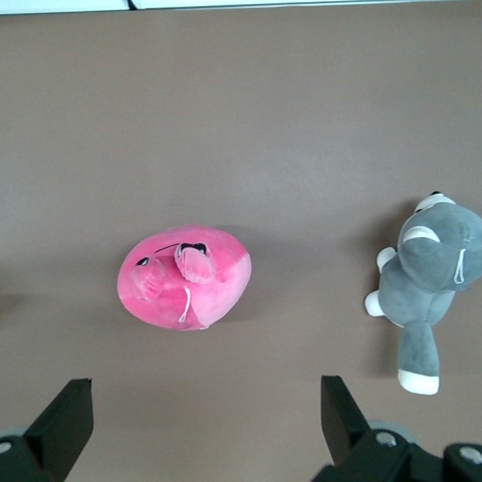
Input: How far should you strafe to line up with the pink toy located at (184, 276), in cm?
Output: 4.4 centimetres left to line up with the pink toy located at (184, 276).
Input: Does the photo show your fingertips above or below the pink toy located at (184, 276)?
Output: The fingertips appear below the pink toy located at (184, 276) in the photo.
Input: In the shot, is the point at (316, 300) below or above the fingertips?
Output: In the shot, the point at (316, 300) is above the fingertips.
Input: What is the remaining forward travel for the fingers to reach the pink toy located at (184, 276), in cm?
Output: About 29.9 centimetres.
